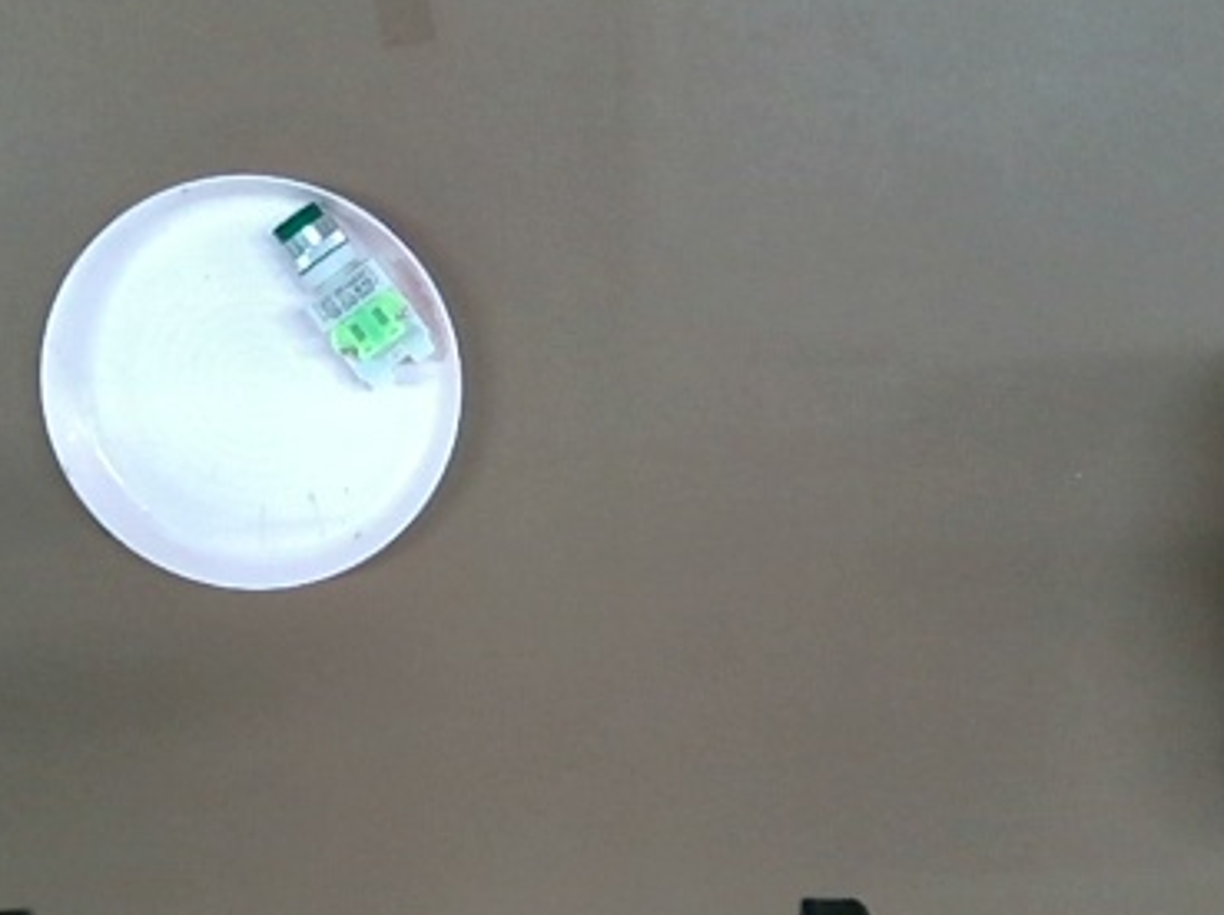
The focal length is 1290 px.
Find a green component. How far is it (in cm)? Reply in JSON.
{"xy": [369, 333], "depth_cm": 55.4}
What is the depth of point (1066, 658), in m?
0.623
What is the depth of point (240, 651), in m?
0.607
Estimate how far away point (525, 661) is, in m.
0.613
